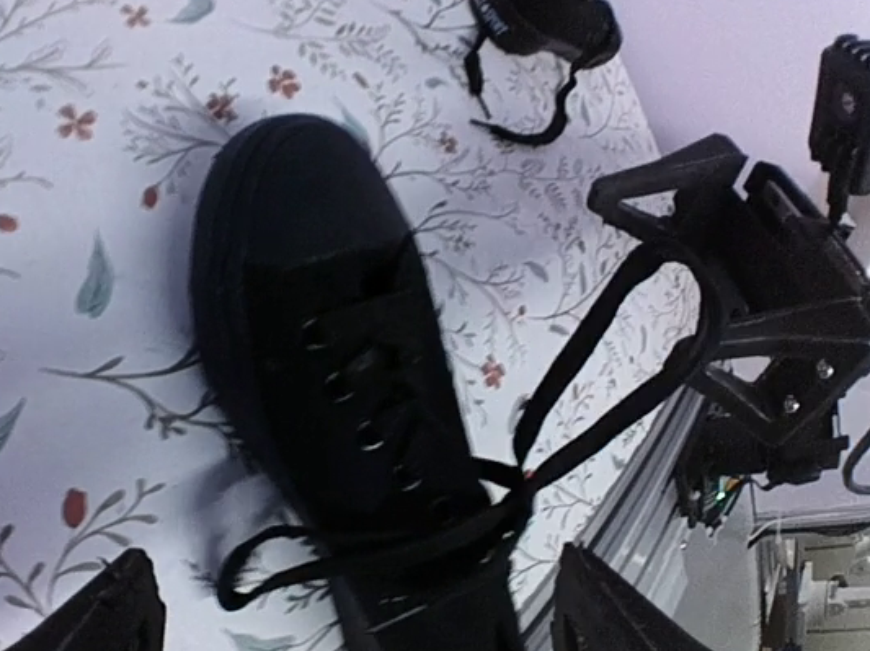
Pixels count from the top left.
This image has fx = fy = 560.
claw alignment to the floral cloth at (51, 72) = 10.2 cm to the left, 8.8 cm up
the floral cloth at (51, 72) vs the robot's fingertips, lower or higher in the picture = higher
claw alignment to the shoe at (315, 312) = 1.2 cm to the left, 1.8 cm up
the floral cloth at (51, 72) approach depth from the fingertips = 11.1 cm
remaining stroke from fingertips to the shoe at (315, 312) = 7.6 cm
